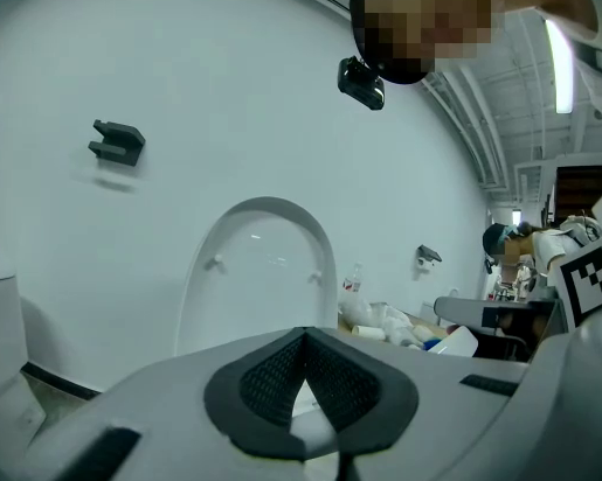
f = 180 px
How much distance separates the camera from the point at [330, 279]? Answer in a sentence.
Relative to the camera, the point at [330, 279] sits at a depth of 18 inches.
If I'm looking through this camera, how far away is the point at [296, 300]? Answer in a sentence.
The distance between the lens and the point at [296, 300] is 17 inches.
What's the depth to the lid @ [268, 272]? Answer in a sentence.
The depth at the lid @ [268, 272] is 16 inches.
